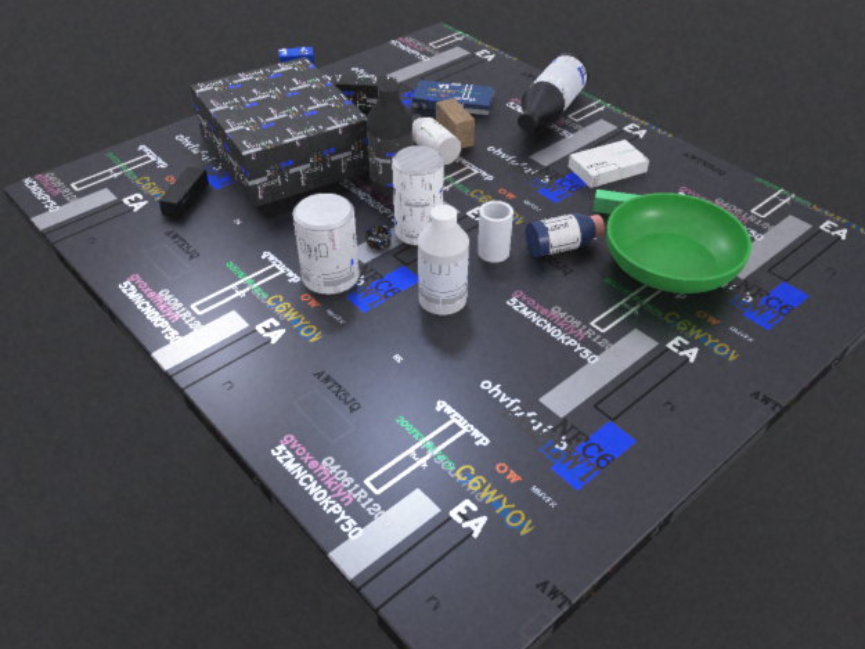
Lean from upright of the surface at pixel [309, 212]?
90°.
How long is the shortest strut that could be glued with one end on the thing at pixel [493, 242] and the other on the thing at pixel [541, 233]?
25 mm.
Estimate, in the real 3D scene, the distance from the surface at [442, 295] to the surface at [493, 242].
123 mm.
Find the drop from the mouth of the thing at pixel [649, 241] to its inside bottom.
44 mm.
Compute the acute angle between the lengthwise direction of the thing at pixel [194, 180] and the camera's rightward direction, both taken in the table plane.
75°.
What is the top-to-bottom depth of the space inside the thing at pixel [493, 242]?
65 mm.
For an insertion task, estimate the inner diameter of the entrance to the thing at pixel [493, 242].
36 mm.
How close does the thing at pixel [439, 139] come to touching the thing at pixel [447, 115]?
8 mm.
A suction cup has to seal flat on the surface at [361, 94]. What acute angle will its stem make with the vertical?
90°.
